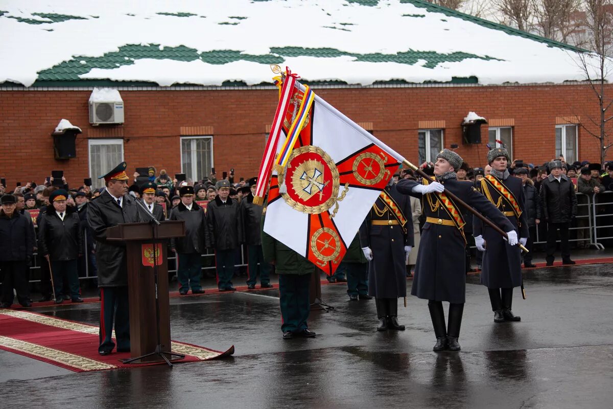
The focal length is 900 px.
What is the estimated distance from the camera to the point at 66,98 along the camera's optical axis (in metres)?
22.3

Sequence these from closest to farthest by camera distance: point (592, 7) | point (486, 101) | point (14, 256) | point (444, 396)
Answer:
point (444, 396) → point (14, 256) → point (486, 101) → point (592, 7)

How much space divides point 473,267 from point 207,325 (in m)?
7.79

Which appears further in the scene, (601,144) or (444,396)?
(601,144)

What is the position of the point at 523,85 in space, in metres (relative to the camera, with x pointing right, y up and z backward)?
(6.50, 3.57, -27.03)

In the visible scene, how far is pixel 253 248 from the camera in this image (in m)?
16.5

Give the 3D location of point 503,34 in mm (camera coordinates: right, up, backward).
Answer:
(6465, 5576, -29672)

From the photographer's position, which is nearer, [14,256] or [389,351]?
[389,351]

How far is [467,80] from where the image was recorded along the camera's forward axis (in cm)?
2647

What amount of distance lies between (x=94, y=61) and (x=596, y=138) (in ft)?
50.6

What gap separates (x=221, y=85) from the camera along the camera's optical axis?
78.2 feet

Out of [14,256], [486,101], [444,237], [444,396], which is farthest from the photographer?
[486,101]

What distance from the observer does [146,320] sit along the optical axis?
965cm

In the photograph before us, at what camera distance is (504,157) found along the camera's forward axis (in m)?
11.6

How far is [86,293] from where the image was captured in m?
16.6

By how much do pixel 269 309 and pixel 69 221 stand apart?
165 inches

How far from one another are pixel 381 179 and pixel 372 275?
171cm

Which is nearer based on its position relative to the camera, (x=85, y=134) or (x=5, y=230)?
(x=5, y=230)

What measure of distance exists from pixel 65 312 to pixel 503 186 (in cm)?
701

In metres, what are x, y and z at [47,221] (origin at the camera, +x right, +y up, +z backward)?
(-4.38, -0.29, -15.31)

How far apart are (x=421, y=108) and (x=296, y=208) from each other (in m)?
16.9

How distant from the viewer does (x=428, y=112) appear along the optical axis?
26219 millimetres

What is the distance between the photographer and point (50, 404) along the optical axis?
25.4ft
